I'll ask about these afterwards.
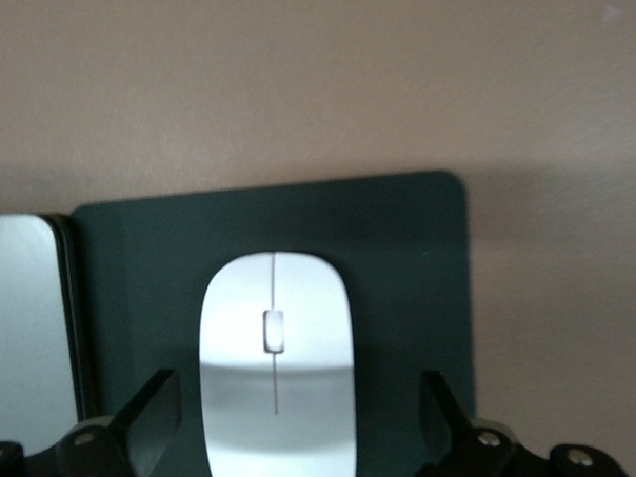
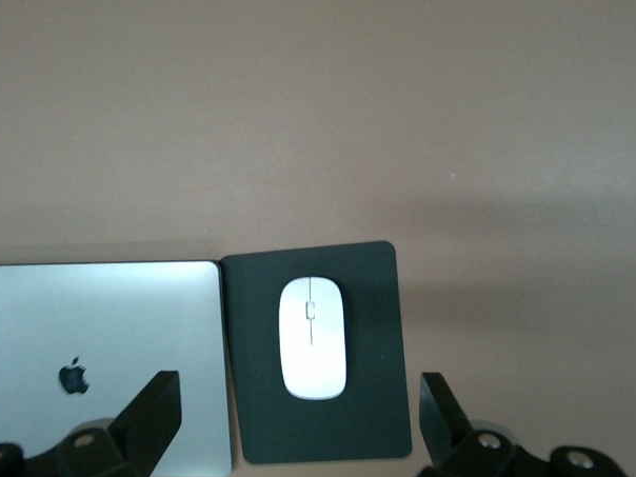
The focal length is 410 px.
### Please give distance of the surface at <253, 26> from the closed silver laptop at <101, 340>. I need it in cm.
32.1 centimeters

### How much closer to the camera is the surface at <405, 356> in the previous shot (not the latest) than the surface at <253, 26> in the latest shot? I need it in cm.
19.0 centimeters

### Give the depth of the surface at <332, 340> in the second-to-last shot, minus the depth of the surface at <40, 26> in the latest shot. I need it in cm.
-22.4 centimeters

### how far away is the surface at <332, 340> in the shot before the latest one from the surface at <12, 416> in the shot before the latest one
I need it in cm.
13.5 centimeters

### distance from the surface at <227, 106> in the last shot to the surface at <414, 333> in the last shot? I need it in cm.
26.6 centimeters

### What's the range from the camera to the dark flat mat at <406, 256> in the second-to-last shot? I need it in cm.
16.5 centimeters

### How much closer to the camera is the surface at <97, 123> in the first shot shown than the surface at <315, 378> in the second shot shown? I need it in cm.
20.4 centimeters

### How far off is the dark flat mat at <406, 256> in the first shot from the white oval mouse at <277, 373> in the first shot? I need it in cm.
6.8 centimeters

